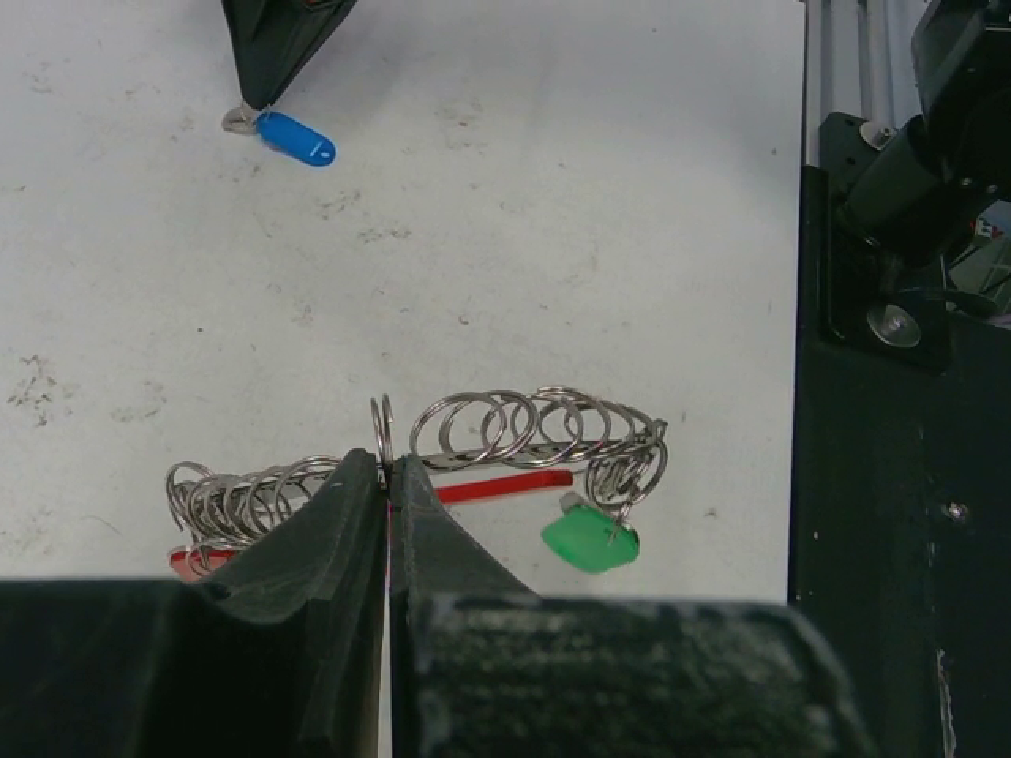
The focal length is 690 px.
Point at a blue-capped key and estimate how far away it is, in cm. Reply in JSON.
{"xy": [286, 135], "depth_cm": 39.7}
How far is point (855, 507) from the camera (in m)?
0.327
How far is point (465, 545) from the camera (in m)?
0.092
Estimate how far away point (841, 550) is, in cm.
31.6
